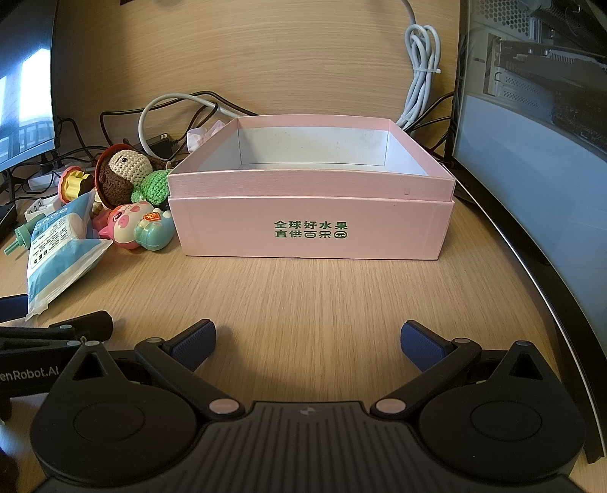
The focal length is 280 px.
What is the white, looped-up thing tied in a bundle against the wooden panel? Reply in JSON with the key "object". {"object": "coiled cable"}
Okay, how far behind point (x=122, y=400) does point (x=407, y=270) sit? I need it in inches. ~5.6 inches
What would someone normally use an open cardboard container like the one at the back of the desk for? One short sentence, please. It is normally used for holding, storing or carrying things.
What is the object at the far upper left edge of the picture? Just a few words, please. A monitor screen
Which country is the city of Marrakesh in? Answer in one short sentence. Marrakesh is in Morocco.
Could you work out the distance between point (x=331, y=153) and the pink box seen at (x=311, y=220)? I need it in inches. ~7.3 inches
